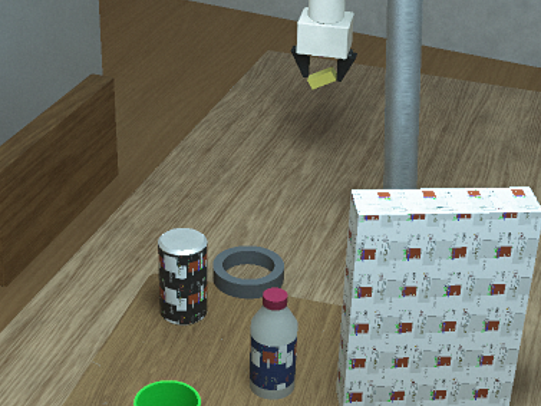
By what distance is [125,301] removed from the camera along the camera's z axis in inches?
60.02

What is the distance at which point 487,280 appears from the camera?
4.060 ft

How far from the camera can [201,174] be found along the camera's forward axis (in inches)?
73.18

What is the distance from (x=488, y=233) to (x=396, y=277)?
0.372ft

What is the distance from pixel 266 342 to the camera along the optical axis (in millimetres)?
1310

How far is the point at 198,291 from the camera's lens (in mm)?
1458

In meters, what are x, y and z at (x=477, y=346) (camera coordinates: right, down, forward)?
(0.244, 0.170, 1.285)

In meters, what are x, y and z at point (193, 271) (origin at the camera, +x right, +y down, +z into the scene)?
(-0.103, 0.092, 1.436)

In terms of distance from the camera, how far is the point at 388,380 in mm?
1300

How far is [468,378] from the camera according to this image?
1.308m

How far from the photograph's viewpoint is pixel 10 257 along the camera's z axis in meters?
2.777

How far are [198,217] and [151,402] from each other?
1.798 feet

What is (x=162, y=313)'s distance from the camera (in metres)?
1.483

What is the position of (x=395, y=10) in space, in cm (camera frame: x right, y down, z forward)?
(15.2, -23.5, 132.2)
